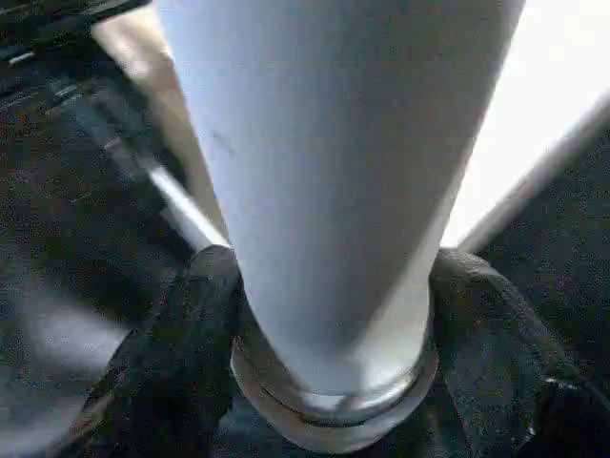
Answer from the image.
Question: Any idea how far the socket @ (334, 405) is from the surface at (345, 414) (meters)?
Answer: 0.003 m

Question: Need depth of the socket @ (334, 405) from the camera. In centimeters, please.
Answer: 8.9 cm

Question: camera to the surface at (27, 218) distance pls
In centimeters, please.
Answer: 14.6 cm

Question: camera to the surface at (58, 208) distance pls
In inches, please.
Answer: 5.9 in

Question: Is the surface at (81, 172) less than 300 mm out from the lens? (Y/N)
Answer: Y

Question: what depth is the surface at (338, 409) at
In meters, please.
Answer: 0.089 m

